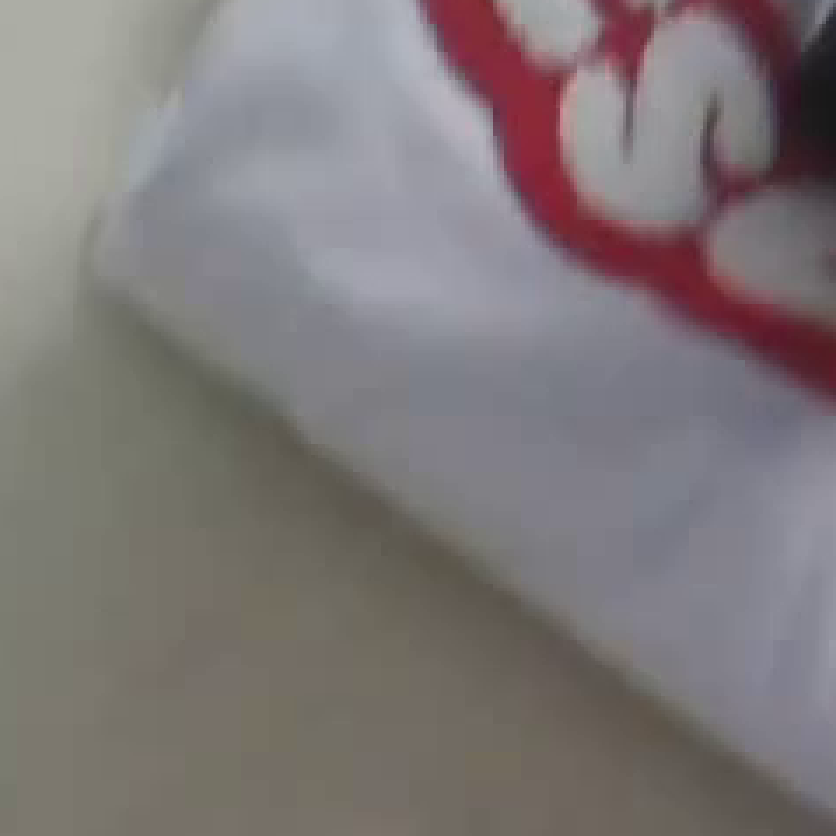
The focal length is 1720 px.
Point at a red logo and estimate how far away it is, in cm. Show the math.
Position in the image: (624, 43)
Edges: (550, 235), (797, 51)
Apparent size = √((797 - 550)² + (235 - 51)²) = 308 px
Actual size ≈ 5.6 cm
Depth = focal length · actual size / apparent size = 1720 · 5.6 / 308 = 31.3 cm
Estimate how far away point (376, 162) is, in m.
0.315
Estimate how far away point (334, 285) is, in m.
0.313
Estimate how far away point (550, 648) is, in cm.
30.6
